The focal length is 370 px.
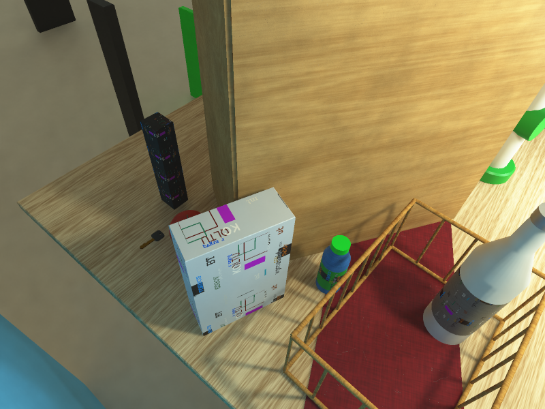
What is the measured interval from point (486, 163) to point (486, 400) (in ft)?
1.290

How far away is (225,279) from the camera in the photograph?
20.08 inches

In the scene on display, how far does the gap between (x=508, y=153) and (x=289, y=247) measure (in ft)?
1.976

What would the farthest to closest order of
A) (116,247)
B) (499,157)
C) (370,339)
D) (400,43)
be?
(499,157), (116,247), (370,339), (400,43)

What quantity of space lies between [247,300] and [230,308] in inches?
1.18

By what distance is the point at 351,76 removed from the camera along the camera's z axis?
43.2cm

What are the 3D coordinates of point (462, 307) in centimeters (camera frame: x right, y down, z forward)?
(27.6, 14.9, 53.6)

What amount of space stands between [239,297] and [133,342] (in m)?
1.098

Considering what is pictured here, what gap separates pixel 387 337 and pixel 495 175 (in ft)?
1.596

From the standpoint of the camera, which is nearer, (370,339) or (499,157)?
(370,339)

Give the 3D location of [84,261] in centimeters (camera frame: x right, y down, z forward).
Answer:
(-35.1, 10.6, 68.9)

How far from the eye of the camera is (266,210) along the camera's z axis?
492 millimetres

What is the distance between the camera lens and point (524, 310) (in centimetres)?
66.5

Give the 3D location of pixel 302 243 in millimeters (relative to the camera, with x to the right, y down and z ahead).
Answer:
(56, 72, 680)

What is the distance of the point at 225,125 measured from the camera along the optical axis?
1.548ft

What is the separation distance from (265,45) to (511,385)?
622 millimetres

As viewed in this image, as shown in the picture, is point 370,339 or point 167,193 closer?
point 370,339

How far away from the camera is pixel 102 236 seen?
72.7cm

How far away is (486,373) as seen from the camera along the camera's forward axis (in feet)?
1.745

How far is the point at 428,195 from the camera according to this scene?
69.4 cm

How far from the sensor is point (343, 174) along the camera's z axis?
56.5 cm

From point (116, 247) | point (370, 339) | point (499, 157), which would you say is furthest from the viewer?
point (499, 157)
